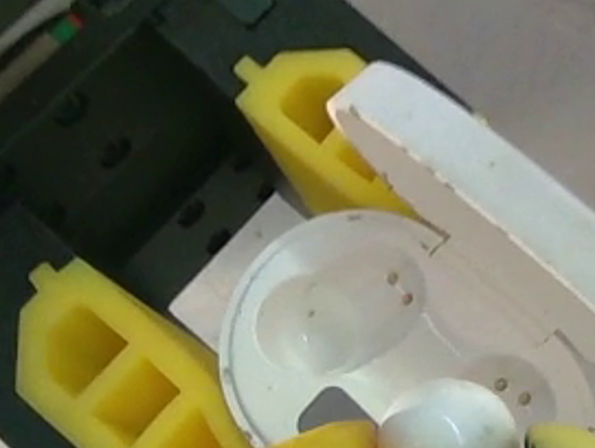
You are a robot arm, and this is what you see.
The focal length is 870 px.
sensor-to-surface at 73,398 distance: 13 cm
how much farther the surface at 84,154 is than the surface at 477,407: 7 cm
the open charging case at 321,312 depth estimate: 13 cm
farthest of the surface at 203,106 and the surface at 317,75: The surface at 203,106
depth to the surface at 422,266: 13 cm
